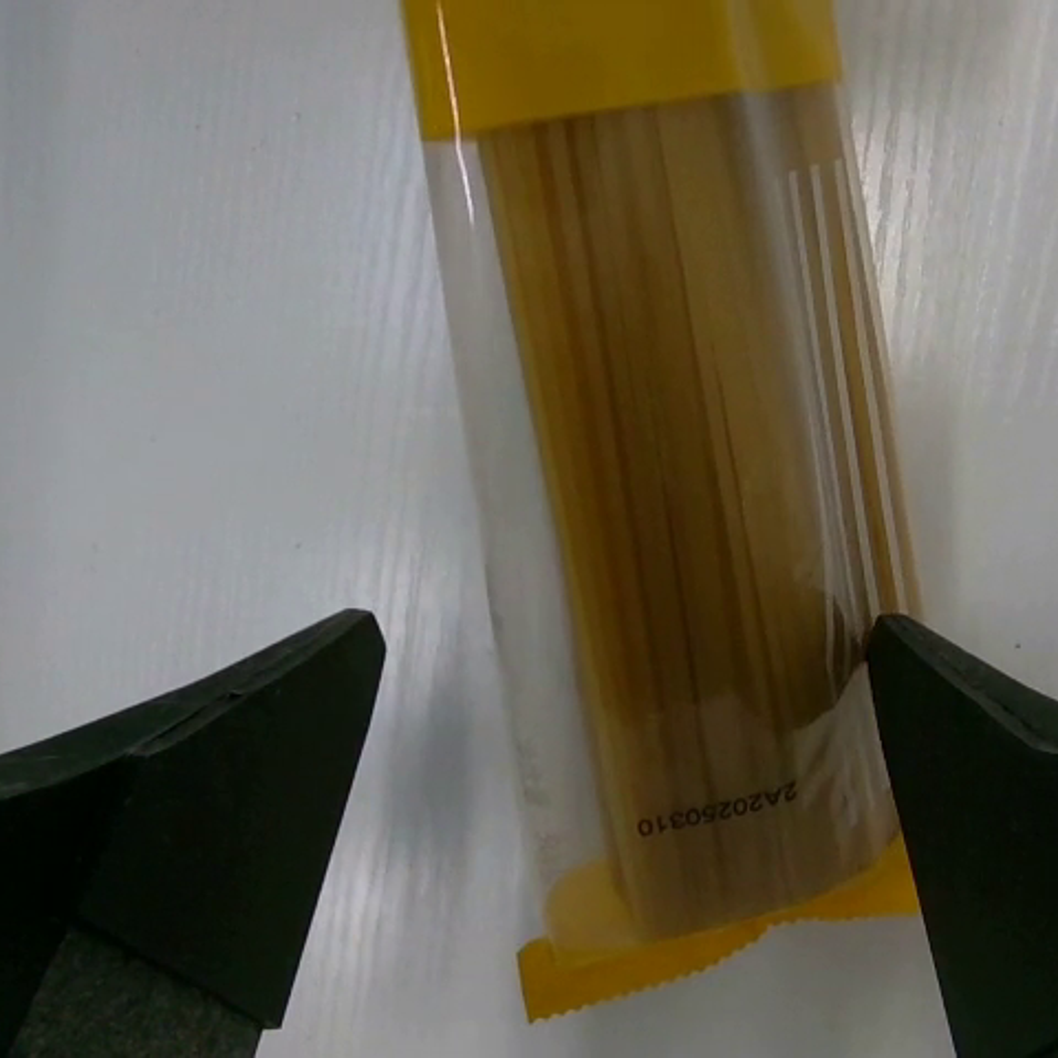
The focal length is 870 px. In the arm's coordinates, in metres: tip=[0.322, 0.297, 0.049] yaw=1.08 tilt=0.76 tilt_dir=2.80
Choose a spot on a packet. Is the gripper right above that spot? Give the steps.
Packet: pixel (662, 298)
Where the gripper would land: (620, 633)
Gap right in the picture ≈ 0.011 m
Gap up in the picture ≈ 0.054 m
Picture right, in the arm's axes = (cos(yaw), sin(yaw)) = (cos(1.08), sin(1.08)) = (0.471, 0.882)
Picture up, in the arm's axes = (-sin(yaw), cos(yaw)) = (-0.882, 0.471)
Move = gap right · picture right + gap up · picture up = 0.011 · (0.471, 0.882) + 0.054 · (-0.882, 0.471) = (-0.042, 0.035) m
Target = tip + move = (0.322, 0.297) + (-0.042, 0.035) = (0.280, 0.332) m
Distance to move = √((-0.042)² + 0.035²) = 0.055 m
Lined up (within 0.02 m)? 0.055 ≥ 0.02, so no
